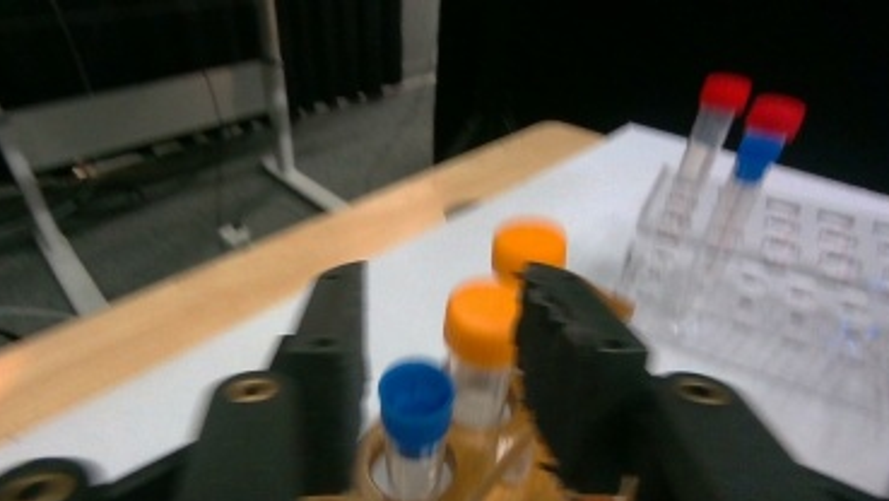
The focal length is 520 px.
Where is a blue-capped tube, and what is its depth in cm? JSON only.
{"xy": [417, 391], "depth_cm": 10.8}
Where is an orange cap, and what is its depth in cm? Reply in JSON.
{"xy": [483, 311], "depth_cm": 12.4}
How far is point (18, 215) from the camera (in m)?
1.640
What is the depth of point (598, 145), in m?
0.529
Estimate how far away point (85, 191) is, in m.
1.693
